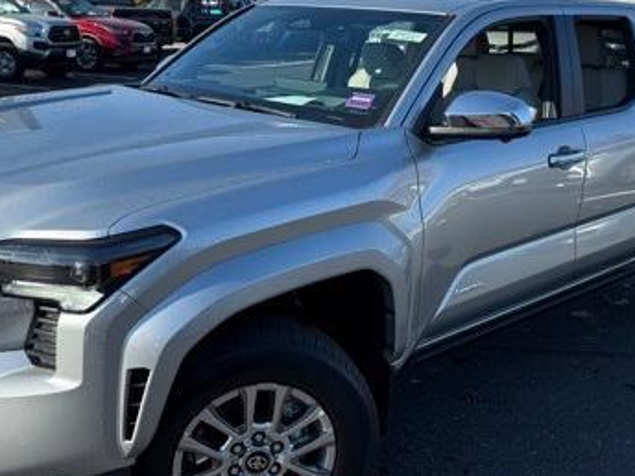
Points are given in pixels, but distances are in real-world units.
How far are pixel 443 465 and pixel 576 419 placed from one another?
0.76 m

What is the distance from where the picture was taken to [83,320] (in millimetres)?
2270

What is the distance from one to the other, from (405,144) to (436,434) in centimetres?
135

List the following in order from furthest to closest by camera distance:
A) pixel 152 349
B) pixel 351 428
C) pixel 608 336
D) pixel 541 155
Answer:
pixel 608 336 → pixel 541 155 → pixel 351 428 → pixel 152 349

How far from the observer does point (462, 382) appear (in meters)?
4.24

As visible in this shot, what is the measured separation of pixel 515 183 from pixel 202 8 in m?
28.2

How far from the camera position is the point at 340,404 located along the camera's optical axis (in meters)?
2.80

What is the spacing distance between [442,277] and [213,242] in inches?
41.8

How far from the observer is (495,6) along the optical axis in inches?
143

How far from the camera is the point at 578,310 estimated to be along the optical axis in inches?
207

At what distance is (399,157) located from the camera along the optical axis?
2.99 m

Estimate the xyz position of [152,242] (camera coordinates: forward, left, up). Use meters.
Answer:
(2.35, 0.43, -0.01)

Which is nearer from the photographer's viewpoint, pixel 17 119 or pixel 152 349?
pixel 152 349

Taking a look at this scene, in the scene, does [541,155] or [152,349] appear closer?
[152,349]

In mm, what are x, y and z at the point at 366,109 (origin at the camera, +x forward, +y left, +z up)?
(3168, -175, 459)

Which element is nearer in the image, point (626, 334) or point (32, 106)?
point (32, 106)

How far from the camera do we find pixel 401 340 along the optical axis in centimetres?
310

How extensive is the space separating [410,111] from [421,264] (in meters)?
0.54

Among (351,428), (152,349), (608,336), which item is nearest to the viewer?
(152,349)

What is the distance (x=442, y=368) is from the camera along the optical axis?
4398 millimetres

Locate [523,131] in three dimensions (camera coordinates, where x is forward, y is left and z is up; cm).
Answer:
(312, -73, 38)

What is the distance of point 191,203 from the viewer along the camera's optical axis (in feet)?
8.12

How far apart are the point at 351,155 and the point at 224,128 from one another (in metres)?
0.49
